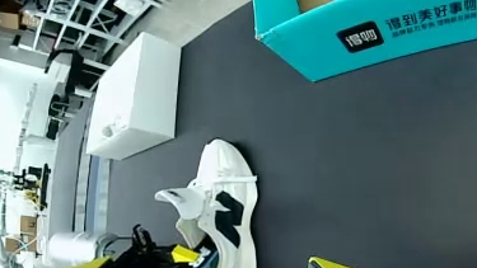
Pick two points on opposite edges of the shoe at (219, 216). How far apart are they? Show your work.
Physical size ≈ 14.1 cm
Edges: (179, 230), (254, 204)
Size in the image = √((254 - 179)² + (230 - 204)²) = 79 px
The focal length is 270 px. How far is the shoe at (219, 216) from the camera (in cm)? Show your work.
Depth = focal length × physical size / size in the image = 270 × 14.1 / 79 = 48.2 cm
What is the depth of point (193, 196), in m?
0.436
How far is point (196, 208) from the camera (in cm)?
42.1
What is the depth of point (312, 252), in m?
0.382
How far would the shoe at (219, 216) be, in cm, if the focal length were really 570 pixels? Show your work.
Depth = focal length × physical size / size in the image = 570 × 14.1 / 79 = 101.7 cm
